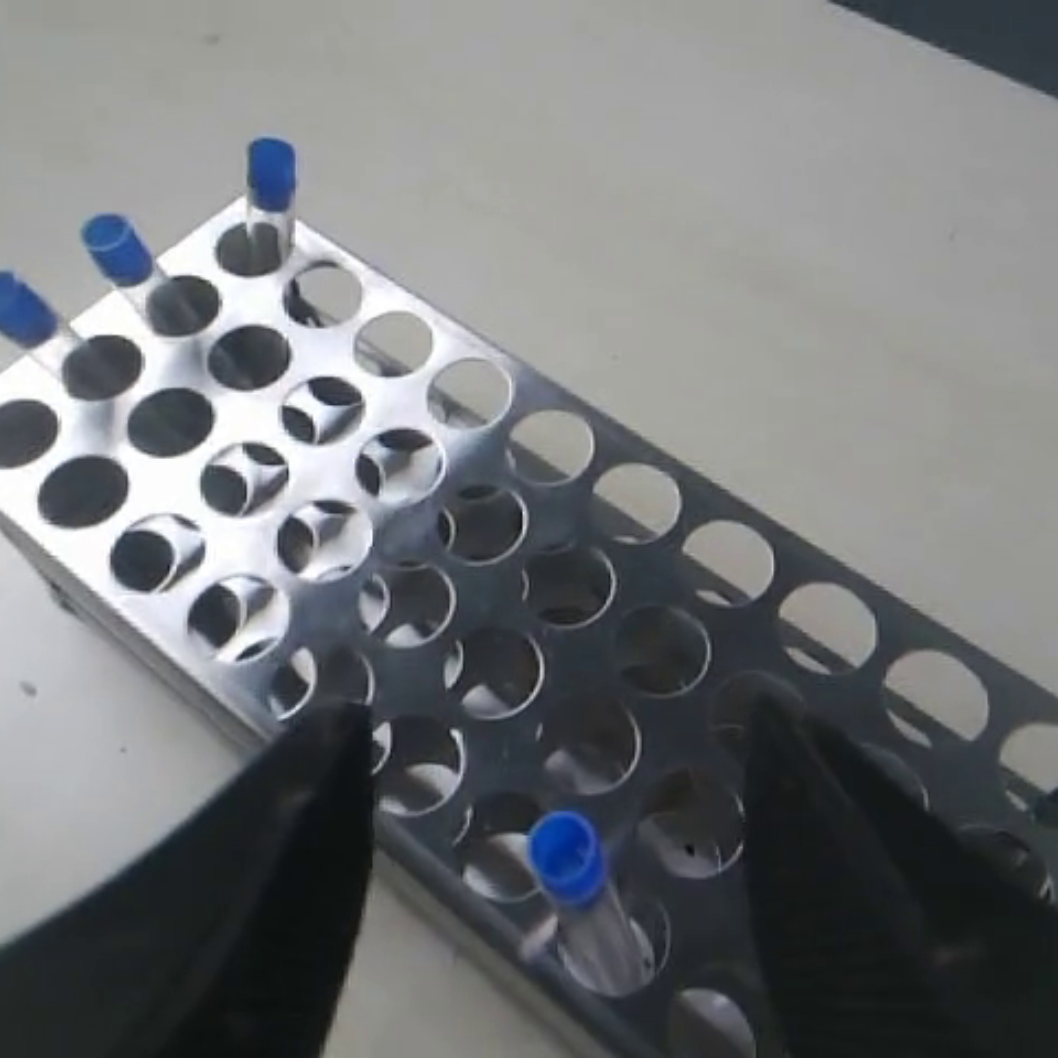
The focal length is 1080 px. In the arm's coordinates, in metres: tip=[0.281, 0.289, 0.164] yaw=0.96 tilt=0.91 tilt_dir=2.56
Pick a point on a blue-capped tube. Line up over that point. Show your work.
Blue-capped tube: at (607, 953)
Going straight down, the gripper lands at: (566, 892)
Gap right in the image ≈ 0.007 m
Gap up in the image ≈ -0.005 m
Image right, in the arm's axes = (cos(yaw), sin(yaw)) = (cos(0.96), sin(0.96)) = (0.574, 0.819)
Image up, in the arm's axes = (-sin(yaw), cos(yaw)) = (-0.819, 0.574)
Move = gap right × image right + gap up × image up = 0.007 × (0.574, 0.819) + (-0.005) × (-0.819, 0.574) = (0.008, 0.003) m
Target = tip + move = (0.281, 0.289) + (0.008, 0.003) = (0.289, 0.292) m
Length of the move = √(0.008² + 0.003²) = 0.009 m
Lined up before the move (within 0.02 m)? 0.009 < 0.02, so yes
